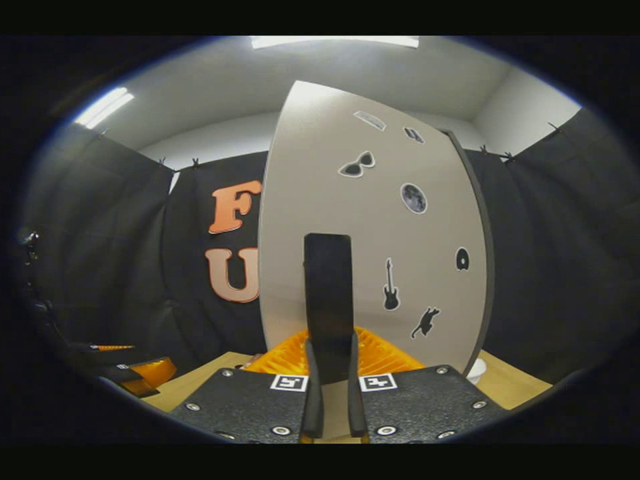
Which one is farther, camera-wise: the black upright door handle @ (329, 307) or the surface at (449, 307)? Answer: the surface at (449, 307)
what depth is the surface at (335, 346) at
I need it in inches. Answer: 4.6 inches
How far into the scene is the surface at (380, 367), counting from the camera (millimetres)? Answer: 77 millimetres
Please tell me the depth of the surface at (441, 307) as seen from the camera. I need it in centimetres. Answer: 15.1 centimetres
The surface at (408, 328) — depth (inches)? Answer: 5.6 inches
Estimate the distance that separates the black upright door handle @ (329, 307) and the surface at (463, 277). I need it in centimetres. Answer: 13.5 centimetres
